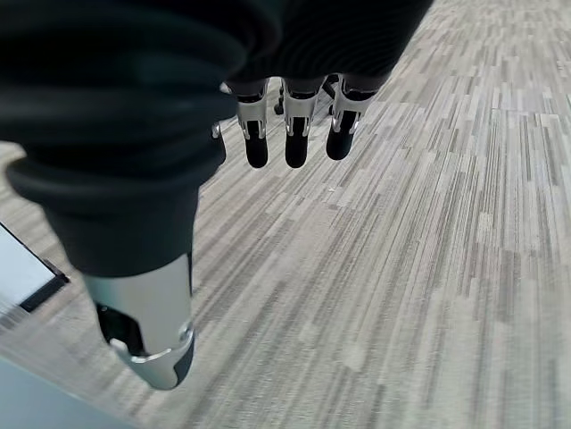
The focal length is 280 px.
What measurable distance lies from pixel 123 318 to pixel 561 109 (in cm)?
152.3

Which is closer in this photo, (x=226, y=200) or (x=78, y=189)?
(x=78, y=189)

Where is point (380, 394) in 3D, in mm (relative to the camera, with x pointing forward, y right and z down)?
(467, 180, 273)

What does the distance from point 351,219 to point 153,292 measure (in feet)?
2.516

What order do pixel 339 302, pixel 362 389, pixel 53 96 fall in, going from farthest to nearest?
pixel 339 302, pixel 362 389, pixel 53 96

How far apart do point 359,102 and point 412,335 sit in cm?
52.9

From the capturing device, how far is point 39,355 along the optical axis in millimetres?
403

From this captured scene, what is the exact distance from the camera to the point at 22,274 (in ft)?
2.242

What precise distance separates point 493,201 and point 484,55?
1325 millimetres

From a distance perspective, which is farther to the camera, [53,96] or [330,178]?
[330,178]

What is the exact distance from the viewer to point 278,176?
40.00 inches

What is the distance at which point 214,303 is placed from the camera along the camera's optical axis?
64.5cm

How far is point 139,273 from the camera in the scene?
0.201ft

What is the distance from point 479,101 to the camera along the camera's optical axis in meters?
1.159

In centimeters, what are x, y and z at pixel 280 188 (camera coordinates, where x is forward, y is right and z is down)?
(95.7, 3.0, -14.2)

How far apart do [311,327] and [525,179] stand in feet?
2.463

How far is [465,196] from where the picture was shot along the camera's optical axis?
30.71 inches

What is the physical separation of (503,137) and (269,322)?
1005 mm

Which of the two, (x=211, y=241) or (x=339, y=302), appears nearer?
(x=339, y=302)

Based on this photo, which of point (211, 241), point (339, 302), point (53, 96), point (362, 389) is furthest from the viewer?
point (211, 241)

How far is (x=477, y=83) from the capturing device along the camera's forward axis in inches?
50.69

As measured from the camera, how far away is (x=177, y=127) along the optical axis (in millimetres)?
49

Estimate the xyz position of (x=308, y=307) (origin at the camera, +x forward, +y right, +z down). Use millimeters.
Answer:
(605, 79, 168)
